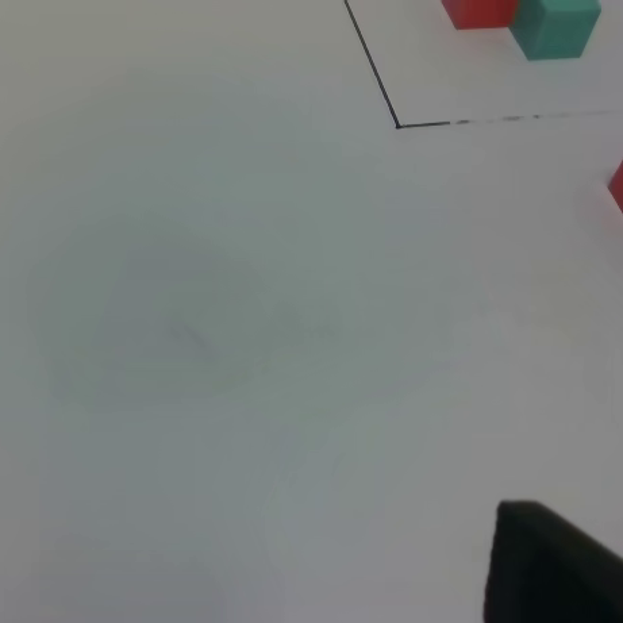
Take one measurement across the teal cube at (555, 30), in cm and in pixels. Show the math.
Actual size ≈ 5.3 cm
Edge pixels: (511, 30), (592, 30)
Size in the image = 592 - 511 = 81 px
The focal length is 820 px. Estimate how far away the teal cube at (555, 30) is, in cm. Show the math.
Distance from the camera = focal length · actual size / size in the image = 820 · 5.3 / 81 = 53.7 cm
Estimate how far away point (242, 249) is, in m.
0.455
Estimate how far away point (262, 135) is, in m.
0.514
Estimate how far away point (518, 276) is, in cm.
45.0
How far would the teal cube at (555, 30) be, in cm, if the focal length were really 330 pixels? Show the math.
Distance from the camera = focal length · actual size / size in the image = 330 · 5.3 / 81 = 21.6 cm
